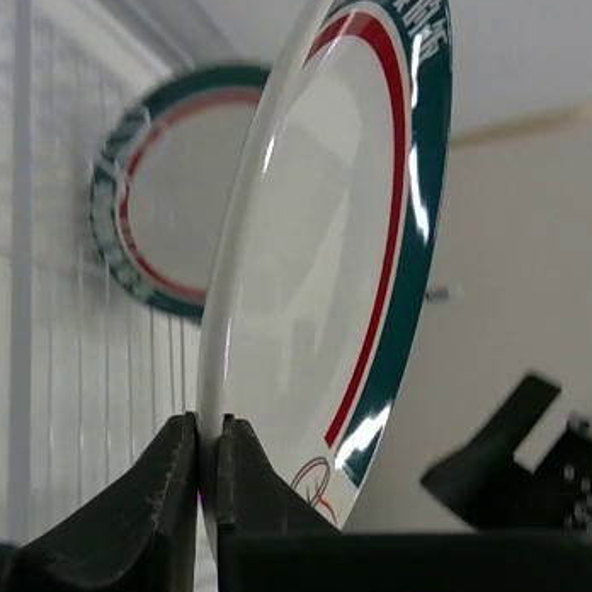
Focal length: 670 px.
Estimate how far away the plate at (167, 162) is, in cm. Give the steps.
Actual span ~ 17.6 cm
Edge pixels: (133, 295), (194, 70)
Apparent span = sqrt((194 - 133)**2 + (295 - 70)**2) = 233 px
Distance = focal length * actual span / apparent span = 670 * 17.6 / 233 = 50.6 cm
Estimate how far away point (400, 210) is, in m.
0.238
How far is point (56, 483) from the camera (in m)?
0.443
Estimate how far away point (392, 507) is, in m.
1.086
